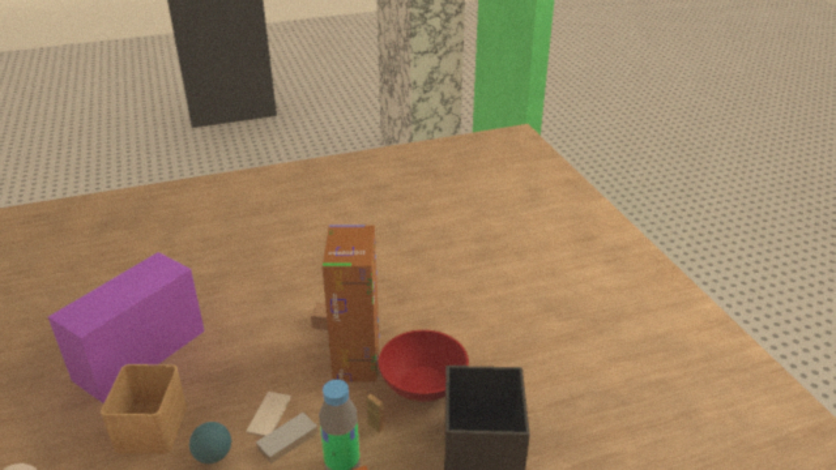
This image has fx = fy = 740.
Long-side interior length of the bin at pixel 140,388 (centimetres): 8.5
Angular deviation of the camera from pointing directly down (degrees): 55
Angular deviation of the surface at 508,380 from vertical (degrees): 0
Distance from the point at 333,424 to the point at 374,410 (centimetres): 10.7
